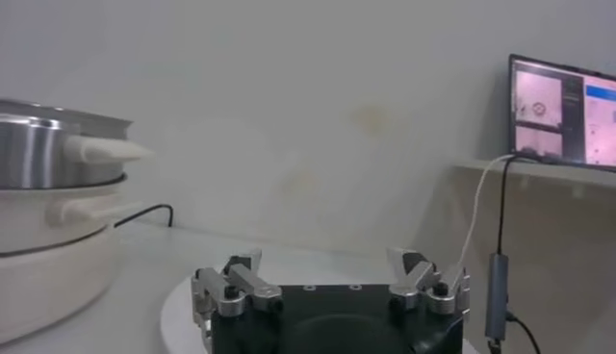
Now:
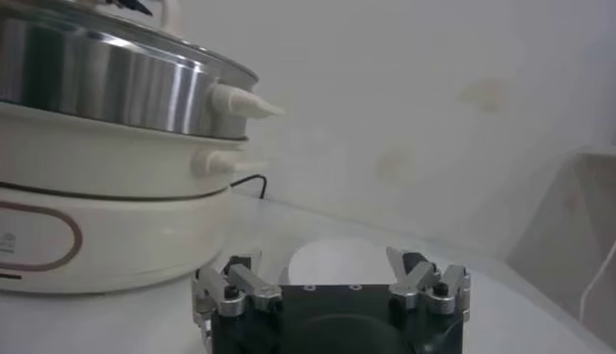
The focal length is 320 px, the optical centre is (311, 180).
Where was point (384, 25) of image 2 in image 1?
[277, 58]
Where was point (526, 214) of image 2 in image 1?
[413, 221]
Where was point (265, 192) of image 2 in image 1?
[173, 220]
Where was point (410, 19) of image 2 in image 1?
[300, 53]
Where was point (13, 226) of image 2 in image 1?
out of view
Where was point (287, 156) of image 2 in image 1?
[194, 183]
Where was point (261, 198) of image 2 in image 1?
[169, 226]
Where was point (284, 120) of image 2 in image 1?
[188, 149]
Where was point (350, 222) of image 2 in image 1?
[260, 242]
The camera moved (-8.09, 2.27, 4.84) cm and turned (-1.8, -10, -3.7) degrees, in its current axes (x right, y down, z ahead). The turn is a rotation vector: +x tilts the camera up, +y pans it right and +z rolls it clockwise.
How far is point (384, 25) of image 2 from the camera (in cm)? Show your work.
Match in image 1: (277, 58)
Lens distortion: small
Without the rotation = (277, 58) rotated by (1.8, 10, 3.7) degrees = (341, 46)
Parallax in x = 341 - 384 = -43 px
Pixels from centre = 341 - 311 = 30 px
Depth = (focal length * move right - pixels from centre * move ahead) / parallax = (320 * (-8.09) - 30 * 4.84) / (-43) = (-2588.8 - 145.2) / (-43) = -2734 / (-43) = 63.6 cm
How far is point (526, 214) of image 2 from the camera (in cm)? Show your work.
Match in image 1: (413, 221)
Lens distortion: small
Without the rotation = (413, 221) rotated by (1.8, 10, 3.7) degrees = (475, 222)
Parallax in x = 475 - 526 = -51 px
Pixels from centre = 475 - 311 = 164 px
Depth = (focal length * move right - pixels from centre * move ahead) / parallax = (320 * (-8.09) - 164 * 4.84) / (-51) = (-2588.8 - 793.76) / (-51) = -3382.56 / (-51) = 66.3 cm
